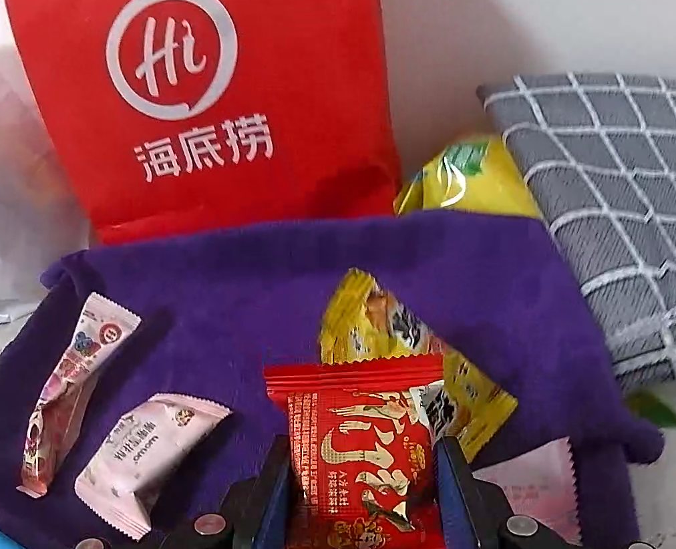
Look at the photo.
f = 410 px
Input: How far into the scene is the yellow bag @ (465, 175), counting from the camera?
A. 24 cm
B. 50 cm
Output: A
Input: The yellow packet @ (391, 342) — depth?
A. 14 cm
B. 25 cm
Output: A
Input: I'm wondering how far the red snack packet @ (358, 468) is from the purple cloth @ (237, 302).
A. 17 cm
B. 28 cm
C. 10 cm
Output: A
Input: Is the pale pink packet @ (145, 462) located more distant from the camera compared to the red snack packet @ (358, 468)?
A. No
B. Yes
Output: B
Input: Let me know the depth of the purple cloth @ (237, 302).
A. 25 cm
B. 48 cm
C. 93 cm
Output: A
